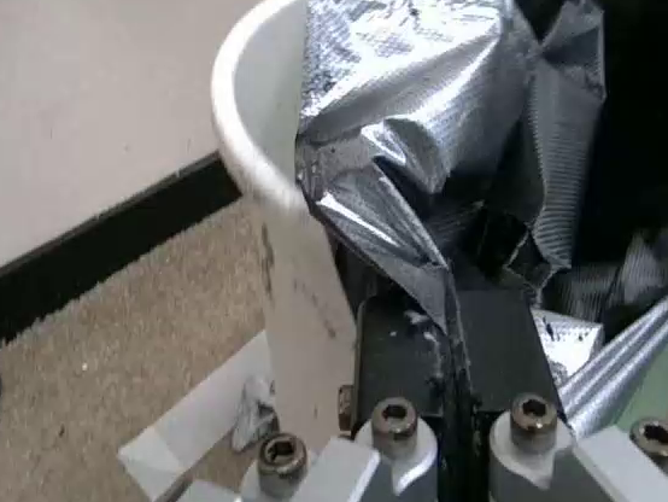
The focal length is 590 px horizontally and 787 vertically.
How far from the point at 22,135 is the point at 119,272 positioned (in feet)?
0.472

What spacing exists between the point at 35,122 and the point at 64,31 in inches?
2.53

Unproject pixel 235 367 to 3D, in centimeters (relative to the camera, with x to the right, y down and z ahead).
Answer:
(-8.7, 7.9, 54.5)

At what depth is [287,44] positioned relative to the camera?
321mm

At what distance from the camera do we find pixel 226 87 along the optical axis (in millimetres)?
256

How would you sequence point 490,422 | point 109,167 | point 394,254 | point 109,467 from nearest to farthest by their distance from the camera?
point 490,422, point 394,254, point 109,467, point 109,167

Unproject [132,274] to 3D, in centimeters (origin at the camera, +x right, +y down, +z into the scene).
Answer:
(-20.5, 1.8, 62.4)

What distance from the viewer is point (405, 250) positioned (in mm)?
145

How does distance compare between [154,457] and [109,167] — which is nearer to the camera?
[154,457]

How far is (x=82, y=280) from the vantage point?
601mm

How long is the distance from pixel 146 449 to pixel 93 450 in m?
0.041

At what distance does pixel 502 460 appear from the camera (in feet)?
0.321

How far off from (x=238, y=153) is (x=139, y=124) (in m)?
0.420

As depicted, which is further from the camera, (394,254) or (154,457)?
(154,457)

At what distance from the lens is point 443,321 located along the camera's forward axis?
134 mm

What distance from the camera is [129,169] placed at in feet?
2.005

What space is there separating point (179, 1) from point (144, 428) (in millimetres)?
307

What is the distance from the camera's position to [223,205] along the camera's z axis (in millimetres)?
700

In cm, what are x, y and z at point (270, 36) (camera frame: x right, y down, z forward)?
(-3.2, -8.4, 30.9)

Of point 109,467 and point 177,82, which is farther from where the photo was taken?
point 177,82

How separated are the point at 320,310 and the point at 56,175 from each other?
1.380ft

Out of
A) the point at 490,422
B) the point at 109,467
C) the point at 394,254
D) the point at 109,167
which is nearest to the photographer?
the point at 490,422

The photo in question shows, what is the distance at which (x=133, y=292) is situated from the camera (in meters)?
0.609
